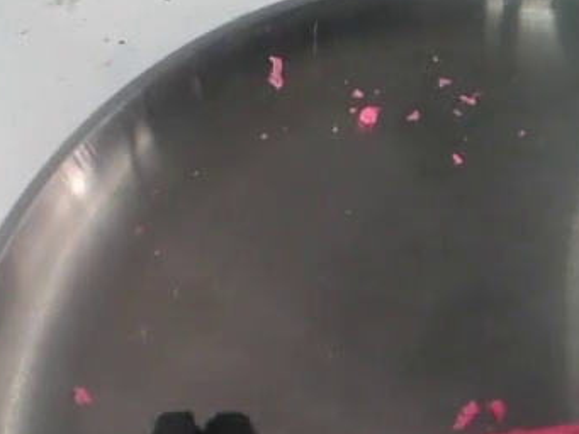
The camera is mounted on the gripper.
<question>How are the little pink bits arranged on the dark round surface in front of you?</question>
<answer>They are scattered unevenly in irregular flecks, with a loose cluster near the top and a few more near the bottom.</answer>
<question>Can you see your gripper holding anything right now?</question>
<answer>No, I can't see anything held between the dark tips at the bottom edge of my view.</answer>
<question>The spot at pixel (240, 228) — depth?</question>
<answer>Approximately 7.7 in</answer>
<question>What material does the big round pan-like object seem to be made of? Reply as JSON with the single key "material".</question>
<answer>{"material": "metal"}</answer>
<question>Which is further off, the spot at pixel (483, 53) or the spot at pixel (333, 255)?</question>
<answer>The spot at pixel (483, 53)</answer>
